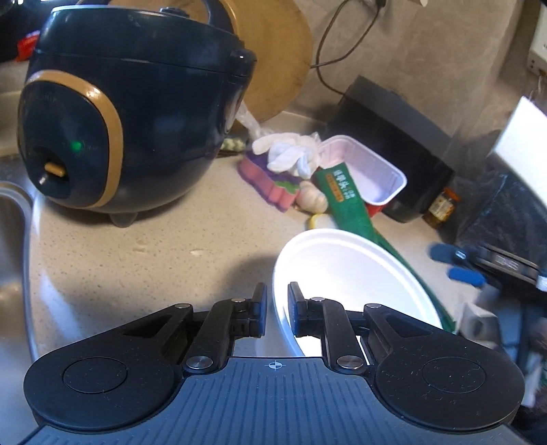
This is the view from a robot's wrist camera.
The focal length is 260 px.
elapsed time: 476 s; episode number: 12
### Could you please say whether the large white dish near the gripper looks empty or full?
It looks empty.

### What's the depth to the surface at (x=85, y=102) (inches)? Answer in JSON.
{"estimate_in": 4.2}

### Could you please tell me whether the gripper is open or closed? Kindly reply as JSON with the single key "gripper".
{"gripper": "closed"}

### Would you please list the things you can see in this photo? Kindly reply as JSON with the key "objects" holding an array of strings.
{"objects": ["black gripper", "dark blue rounded appliance", "white bowl", "white plastic basket", "green packet", "small amber jar", "round wooden board", "black cord", "countertop"]}

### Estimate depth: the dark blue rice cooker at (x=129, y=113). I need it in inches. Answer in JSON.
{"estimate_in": 5.1}

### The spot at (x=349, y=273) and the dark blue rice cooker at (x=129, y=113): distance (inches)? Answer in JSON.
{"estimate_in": 8.1}

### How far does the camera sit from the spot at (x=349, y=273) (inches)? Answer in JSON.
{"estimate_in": 8.3}

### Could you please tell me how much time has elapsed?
The elapsed time is 476 seconds.

